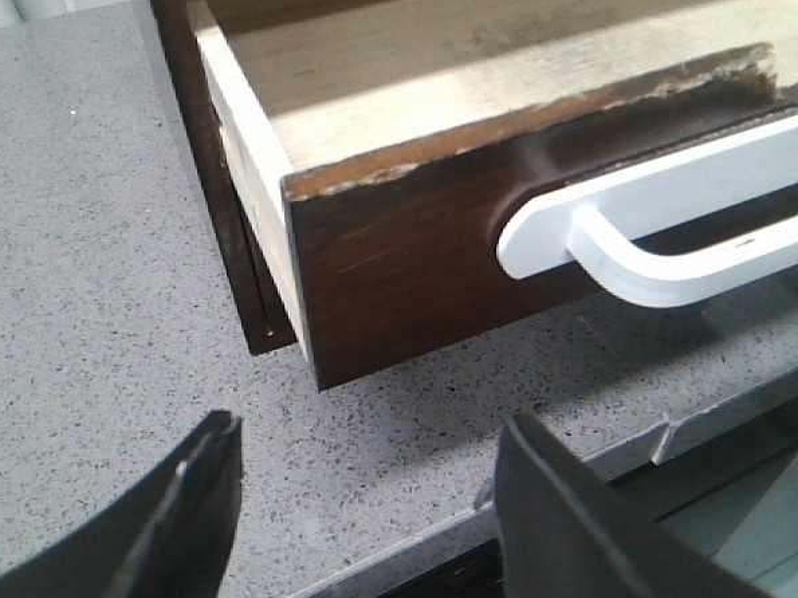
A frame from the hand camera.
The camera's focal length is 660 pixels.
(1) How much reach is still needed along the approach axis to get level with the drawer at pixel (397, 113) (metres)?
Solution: 0.212
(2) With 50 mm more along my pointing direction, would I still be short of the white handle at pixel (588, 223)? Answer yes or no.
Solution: yes
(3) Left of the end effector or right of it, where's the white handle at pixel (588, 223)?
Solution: right
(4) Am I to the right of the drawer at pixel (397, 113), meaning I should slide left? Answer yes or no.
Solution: no
